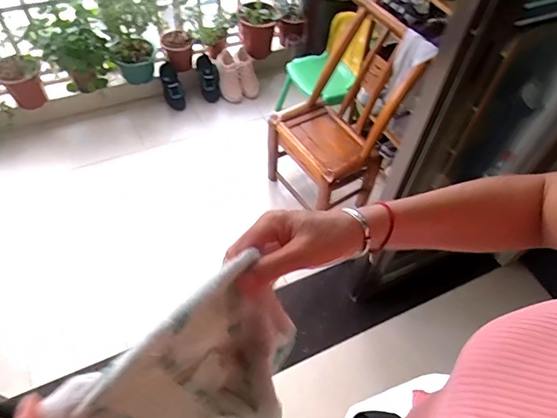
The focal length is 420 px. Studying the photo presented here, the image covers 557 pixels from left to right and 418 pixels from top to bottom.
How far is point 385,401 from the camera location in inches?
28.11

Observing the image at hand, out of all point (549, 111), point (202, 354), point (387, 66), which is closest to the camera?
point (202, 354)

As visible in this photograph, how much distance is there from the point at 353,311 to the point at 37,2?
5.548 feet

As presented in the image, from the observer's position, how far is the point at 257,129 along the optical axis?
6.490 ft

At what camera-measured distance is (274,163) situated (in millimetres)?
1699

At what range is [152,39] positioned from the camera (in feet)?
6.243

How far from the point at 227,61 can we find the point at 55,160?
90.1 centimetres

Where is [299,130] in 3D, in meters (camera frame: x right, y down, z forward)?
(0.077, -0.284, 1.546)

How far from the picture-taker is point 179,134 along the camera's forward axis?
200.4cm

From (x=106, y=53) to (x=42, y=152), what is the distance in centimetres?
51.6

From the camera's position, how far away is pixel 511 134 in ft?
4.524

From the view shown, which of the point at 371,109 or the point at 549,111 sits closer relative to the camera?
the point at 549,111

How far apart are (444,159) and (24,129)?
5.652 feet

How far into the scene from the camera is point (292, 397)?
125.7 cm

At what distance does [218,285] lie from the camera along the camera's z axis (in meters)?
0.320

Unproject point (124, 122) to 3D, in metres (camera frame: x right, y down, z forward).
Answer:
(-0.699, -0.390, 1.957)

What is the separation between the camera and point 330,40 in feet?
6.289

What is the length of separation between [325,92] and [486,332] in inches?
61.22

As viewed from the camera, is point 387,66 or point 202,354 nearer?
point 202,354

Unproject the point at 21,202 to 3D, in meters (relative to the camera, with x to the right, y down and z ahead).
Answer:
(-1.110, -0.027, 1.864)

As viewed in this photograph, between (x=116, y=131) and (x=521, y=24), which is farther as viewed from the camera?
(x=116, y=131)

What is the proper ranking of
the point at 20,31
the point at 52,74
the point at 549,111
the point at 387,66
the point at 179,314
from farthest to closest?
the point at 52,74 → the point at 20,31 → the point at 387,66 → the point at 549,111 → the point at 179,314

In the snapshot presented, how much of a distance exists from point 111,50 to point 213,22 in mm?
487
